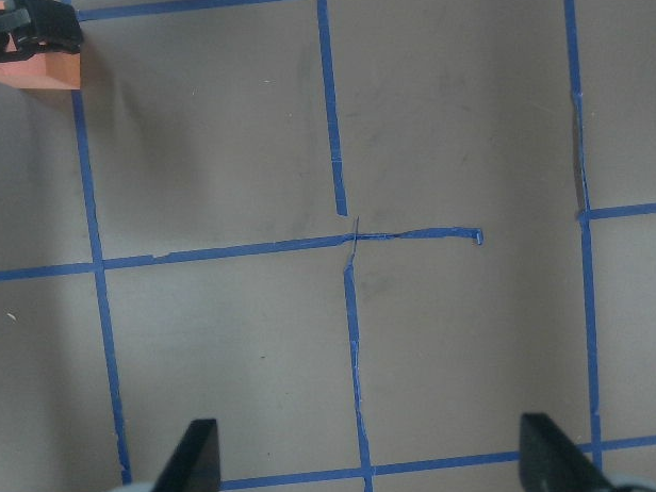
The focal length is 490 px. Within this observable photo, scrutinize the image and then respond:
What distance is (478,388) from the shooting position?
0.503 meters

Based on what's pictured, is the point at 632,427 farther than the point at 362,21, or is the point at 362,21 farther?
the point at 632,427

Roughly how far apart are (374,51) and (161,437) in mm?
440

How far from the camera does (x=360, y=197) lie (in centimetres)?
48.7

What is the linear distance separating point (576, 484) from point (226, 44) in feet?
1.526

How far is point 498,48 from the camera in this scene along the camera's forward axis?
47.6 cm

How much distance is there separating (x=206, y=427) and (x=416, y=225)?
0.377 m

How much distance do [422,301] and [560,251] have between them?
146 millimetres

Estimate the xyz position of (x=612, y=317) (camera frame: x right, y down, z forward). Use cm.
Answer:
(28.8, 7.3, 49.8)

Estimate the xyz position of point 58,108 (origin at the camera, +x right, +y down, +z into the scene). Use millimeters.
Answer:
(-261, -133, 477)

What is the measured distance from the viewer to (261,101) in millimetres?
478

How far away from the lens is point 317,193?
48.6 centimetres

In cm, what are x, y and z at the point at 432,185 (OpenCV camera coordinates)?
(10.3, -5.9, 48.6)

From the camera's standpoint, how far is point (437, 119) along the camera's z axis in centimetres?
48.1

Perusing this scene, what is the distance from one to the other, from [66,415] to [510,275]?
47.2 centimetres

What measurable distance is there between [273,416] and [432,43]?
1.319ft

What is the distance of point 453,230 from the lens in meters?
0.490

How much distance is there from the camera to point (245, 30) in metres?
0.473

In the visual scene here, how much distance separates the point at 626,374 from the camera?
0.503 meters
